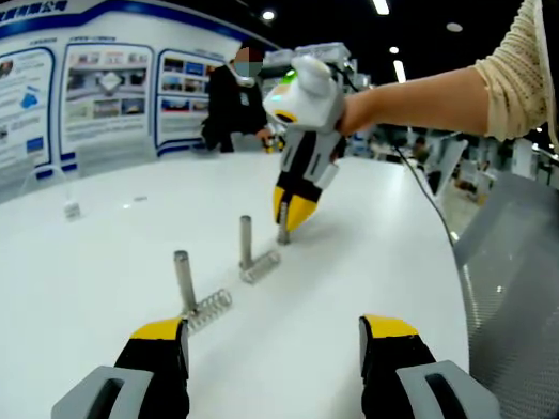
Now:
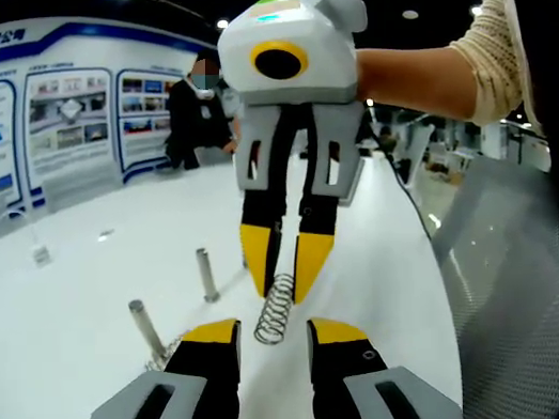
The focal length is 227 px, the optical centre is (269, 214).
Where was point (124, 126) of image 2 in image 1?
[162, 104]
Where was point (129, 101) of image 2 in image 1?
[169, 80]
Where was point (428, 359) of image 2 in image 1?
[440, 347]
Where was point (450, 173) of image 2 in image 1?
[478, 194]
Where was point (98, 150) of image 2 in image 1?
[134, 123]
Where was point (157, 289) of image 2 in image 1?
[191, 252]
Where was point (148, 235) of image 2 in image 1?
[183, 205]
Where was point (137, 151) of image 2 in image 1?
[173, 129]
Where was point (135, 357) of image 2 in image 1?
[162, 310]
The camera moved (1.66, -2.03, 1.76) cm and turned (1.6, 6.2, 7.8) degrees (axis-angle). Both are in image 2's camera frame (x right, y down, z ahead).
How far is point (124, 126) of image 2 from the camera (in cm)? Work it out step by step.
Match in image 1: (162, 104)
Lens distortion: too large to triangulate
Depth ≈ 179.9 cm
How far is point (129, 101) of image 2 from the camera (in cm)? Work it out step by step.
Match in image 1: (169, 80)
Lens distortion: too large to triangulate
Depth ≈ 177.2 cm
